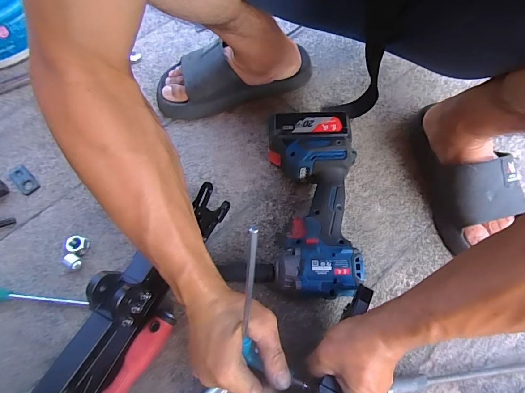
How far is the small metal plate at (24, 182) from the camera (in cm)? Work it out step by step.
Edges: (13, 169), (34, 192)
Real size ~ 4.7 cm
Apparent size = sqrt((34 - 13)**2 + (192 - 169)**2) = 31 px
Focal length ~ 350 px
Depth = focal length * real size / apparent size = 350 * 4.7 / 31 = 53.1 cm
